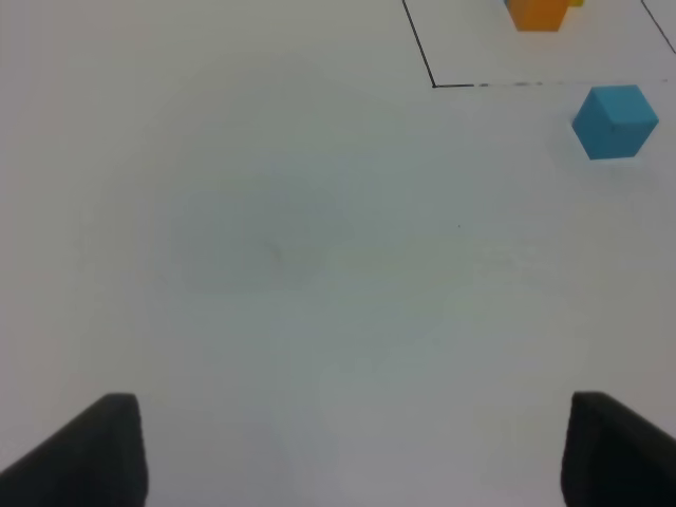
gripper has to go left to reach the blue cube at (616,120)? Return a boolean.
False
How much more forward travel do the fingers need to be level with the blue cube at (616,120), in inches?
14.3in
